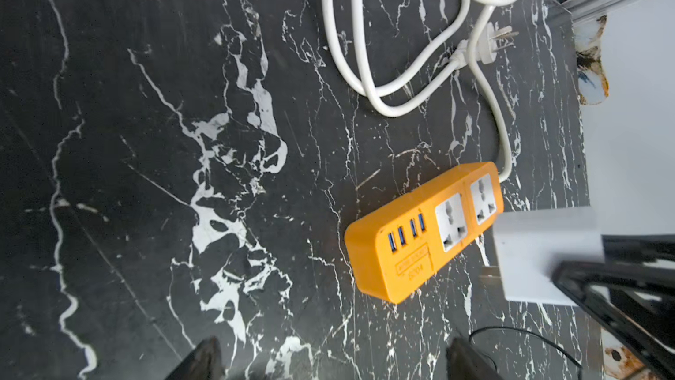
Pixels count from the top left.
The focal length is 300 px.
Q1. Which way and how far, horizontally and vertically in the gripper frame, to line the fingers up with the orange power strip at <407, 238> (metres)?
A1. Move 0.047 metres right and 0.028 metres down.

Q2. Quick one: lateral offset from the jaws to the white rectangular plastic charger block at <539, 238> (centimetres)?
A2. About 11.5 centimetres right, I think.

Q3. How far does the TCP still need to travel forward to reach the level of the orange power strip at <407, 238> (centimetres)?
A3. 9.7 centimetres.

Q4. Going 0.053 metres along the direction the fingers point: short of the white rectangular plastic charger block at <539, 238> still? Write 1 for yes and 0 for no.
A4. 1

